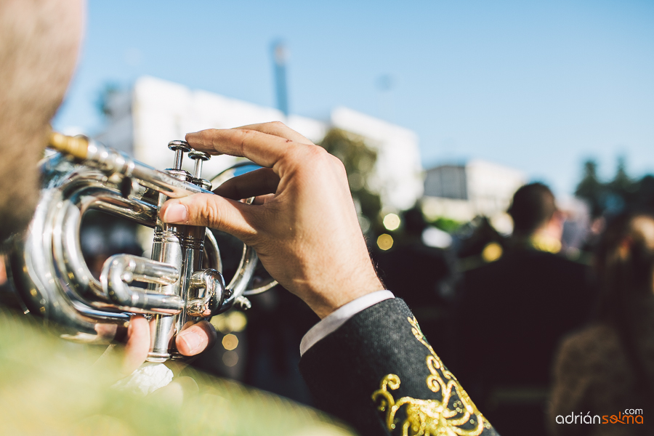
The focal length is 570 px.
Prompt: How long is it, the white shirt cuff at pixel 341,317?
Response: 0.080 meters

